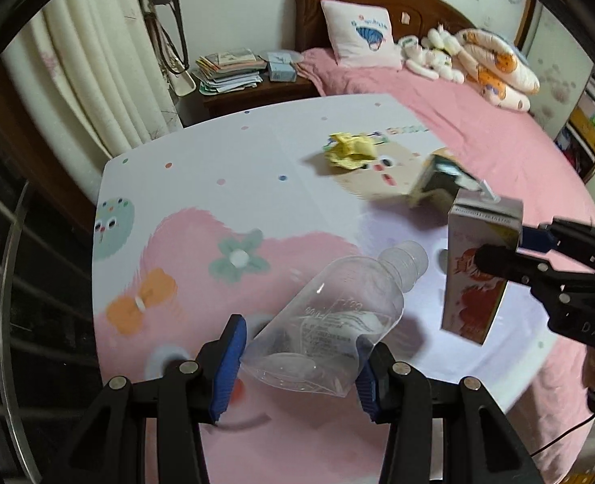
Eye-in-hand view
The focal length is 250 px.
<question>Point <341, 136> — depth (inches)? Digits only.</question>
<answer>12.6</answer>
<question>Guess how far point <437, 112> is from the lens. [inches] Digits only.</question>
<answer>28.7</answer>
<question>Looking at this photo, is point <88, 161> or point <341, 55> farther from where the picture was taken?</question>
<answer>point <341, 55></answer>
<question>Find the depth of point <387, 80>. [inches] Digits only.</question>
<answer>32.4</answer>
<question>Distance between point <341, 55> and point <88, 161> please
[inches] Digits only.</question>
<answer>39.7</answer>
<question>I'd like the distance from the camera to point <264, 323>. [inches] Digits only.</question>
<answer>9.7</answer>
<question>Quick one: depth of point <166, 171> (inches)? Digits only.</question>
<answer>13.8</answer>
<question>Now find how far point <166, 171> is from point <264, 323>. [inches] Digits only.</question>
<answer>11.3</answer>
